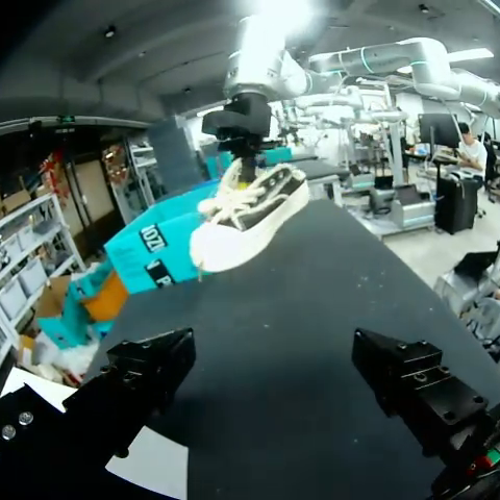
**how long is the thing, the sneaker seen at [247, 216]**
19.2 cm

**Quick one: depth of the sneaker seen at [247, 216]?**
28.4 cm

